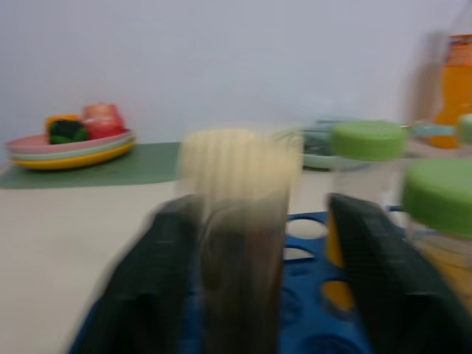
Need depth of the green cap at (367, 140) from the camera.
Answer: About 128 mm.
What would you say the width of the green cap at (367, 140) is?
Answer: About 31 mm.
